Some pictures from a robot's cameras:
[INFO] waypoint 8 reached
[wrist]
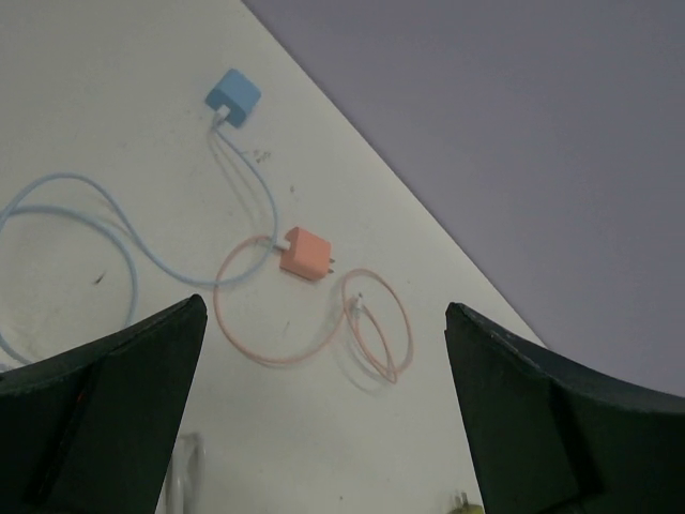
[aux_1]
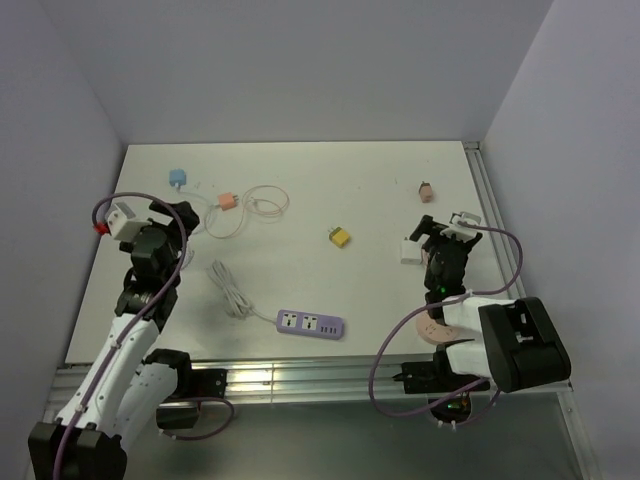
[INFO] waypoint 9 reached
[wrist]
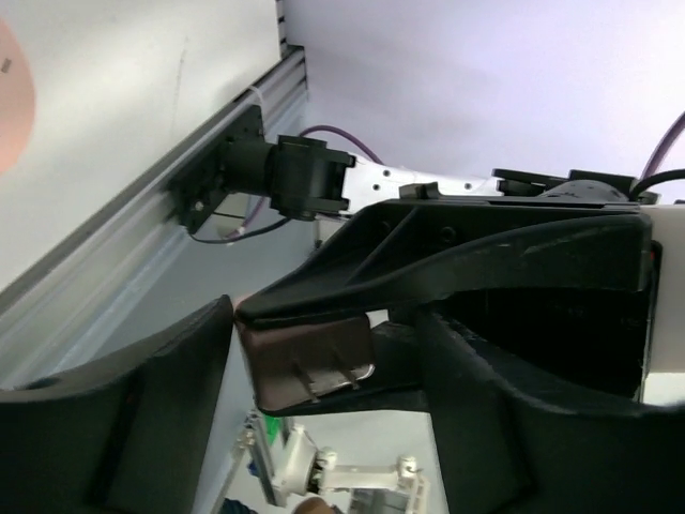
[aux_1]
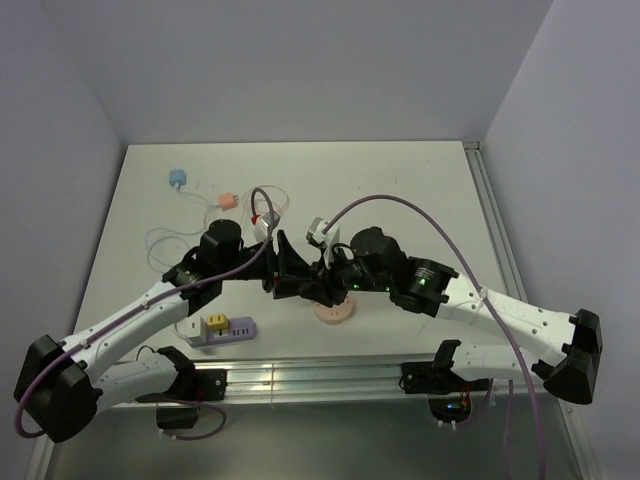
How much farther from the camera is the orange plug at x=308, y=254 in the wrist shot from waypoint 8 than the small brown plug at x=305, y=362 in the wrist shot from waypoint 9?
288 mm
